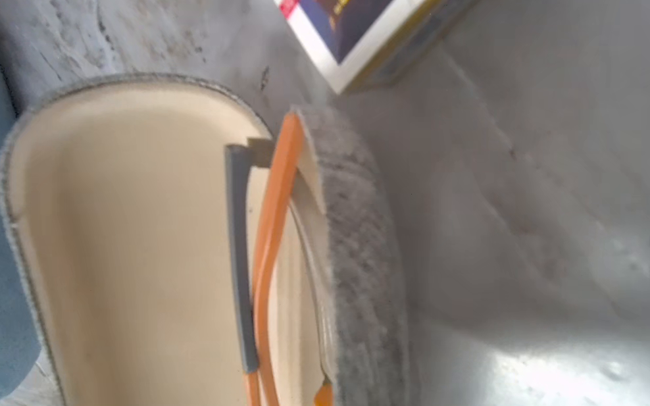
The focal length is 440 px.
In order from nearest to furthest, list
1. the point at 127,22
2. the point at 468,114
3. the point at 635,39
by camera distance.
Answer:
the point at 635,39 < the point at 468,114 < the point at 127,22

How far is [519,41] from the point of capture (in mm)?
81

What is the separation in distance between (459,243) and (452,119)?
0.026 m

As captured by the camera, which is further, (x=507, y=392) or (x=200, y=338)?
(x=200, y=338)

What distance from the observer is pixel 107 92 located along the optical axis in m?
0.100

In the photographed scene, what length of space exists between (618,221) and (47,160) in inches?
4.52

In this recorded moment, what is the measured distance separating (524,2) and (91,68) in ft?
0.462

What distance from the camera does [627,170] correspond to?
2.96 inches

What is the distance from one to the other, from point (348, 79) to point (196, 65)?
64mm

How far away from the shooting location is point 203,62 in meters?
0.131

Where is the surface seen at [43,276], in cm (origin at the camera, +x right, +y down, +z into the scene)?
(-6.1, 1.6, 10.6)

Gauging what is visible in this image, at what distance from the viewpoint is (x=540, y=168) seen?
8.4 cm

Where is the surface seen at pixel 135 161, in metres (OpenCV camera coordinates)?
(-0.042, -0.008, 0.107)

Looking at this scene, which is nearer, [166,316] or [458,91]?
[458,91]

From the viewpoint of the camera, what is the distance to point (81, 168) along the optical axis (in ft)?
0.341

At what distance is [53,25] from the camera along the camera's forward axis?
0.169m

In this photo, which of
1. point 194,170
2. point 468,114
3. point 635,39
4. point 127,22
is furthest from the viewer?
point 127,22

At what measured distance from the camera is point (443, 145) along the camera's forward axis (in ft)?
0.313

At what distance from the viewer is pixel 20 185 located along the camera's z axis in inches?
3.91

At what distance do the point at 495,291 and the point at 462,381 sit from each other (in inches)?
1.11

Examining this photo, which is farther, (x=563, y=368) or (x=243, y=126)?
(x=243, y=126)

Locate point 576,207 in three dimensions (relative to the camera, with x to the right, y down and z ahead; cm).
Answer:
(5.0, 0.1, 8.2)
